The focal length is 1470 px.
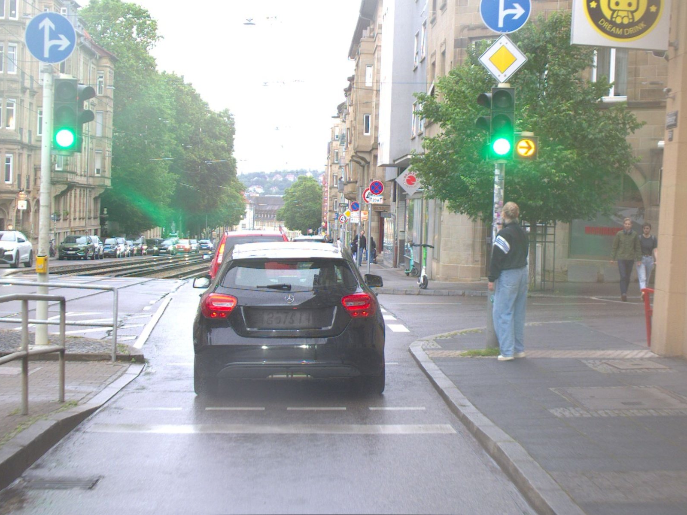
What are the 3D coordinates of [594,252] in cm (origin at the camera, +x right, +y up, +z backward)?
(707, 13, -4152)

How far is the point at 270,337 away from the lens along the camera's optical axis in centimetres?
1287

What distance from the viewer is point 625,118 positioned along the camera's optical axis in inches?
1420

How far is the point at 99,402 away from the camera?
13053 millimetres

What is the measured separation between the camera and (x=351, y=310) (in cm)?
1291

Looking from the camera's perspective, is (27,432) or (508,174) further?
(508,174)

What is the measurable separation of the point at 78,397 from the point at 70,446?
2.75 meters

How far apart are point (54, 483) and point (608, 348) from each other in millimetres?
9661

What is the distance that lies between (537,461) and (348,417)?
3.42 meters

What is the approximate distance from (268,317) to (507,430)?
8.43 feet

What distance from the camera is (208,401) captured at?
1297cm

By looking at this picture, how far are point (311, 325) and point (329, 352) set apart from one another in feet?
0.94

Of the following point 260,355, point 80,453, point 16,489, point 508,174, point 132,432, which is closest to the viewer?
point 16,489

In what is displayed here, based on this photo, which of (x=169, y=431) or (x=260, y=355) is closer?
(x=169, y=431)

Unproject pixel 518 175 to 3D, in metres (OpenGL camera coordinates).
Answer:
(4.11, 1.93, -34.65)

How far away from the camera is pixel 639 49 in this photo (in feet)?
52.7

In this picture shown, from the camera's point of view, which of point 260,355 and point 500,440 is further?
point 260,355

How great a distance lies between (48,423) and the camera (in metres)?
10.6

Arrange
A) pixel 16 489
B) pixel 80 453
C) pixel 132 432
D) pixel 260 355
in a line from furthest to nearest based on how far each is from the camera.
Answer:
1. pixel 260 355
2. pixel 132 432
3. pixel 80 453
4. pixel 16 489

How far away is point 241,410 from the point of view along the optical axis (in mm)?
12643

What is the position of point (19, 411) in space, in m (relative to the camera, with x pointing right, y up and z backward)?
(-2.56, -1.21, -11.63)

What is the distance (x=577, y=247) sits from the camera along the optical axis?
137 ft

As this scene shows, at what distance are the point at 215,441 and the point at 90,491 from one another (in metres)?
2.10
